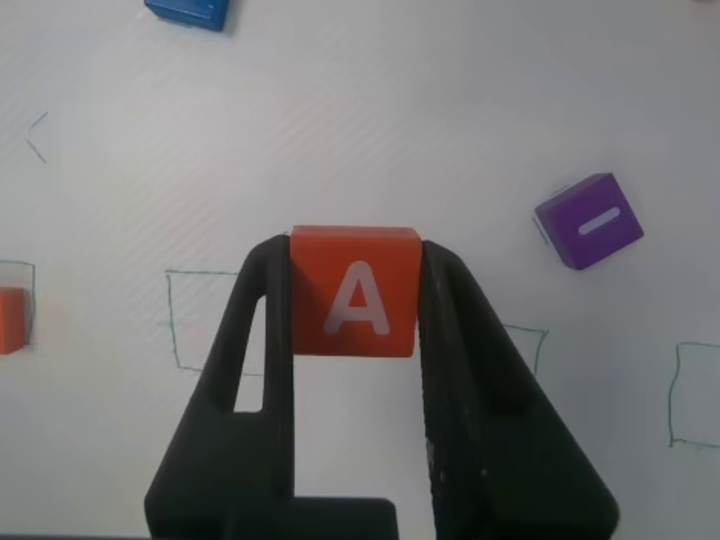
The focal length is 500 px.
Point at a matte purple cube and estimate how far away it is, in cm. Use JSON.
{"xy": [588, 220], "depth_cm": 20.0}
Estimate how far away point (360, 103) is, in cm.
21.4
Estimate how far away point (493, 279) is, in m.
0.22
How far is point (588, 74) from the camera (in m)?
0.21
